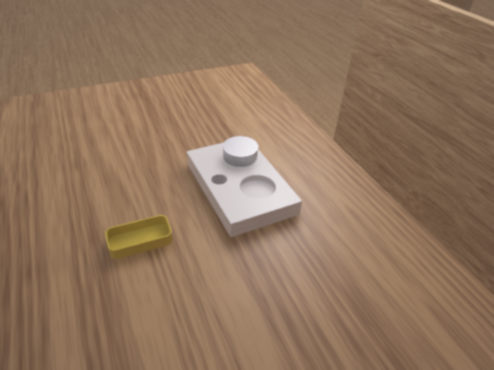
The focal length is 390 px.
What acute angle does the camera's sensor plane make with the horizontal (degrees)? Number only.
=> 49
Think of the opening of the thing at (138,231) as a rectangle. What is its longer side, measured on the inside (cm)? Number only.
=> 7.5
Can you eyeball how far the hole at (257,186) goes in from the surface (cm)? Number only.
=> 1.0
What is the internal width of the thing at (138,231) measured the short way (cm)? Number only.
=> 3.7
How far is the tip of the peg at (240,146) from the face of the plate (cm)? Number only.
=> 1.9
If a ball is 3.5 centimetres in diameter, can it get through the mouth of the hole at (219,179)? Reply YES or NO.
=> NO
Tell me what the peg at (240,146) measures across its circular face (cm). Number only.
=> 5.4
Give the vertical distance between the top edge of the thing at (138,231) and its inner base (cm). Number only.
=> 1.5
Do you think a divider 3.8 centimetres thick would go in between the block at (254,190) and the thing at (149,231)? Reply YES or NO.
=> YES
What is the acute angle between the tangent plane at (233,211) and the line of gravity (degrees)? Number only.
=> 90
